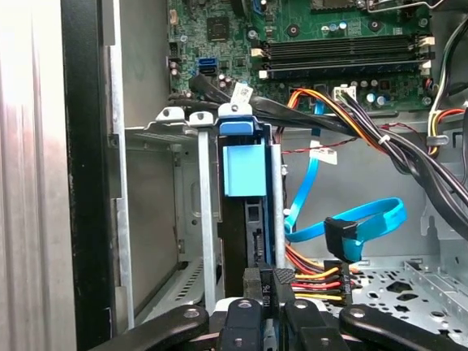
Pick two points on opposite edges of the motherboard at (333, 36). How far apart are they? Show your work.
True size ≈ 23.7 cm
Edge pixels: (169, 36), (429, 36)
Apparent size = 429 - 169 = 260 px
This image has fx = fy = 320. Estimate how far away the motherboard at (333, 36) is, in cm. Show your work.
Distance = focal length * true size / apparent size = 320 * 23.7 / 260 = 29.2 cm
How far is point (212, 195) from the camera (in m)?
0.173
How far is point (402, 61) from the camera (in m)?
0.263
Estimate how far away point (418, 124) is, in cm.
29.5
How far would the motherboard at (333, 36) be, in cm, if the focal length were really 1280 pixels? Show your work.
Distance = focal length * true size / apparent size = 1280 * 23.7 / 260 = 116.7 cm
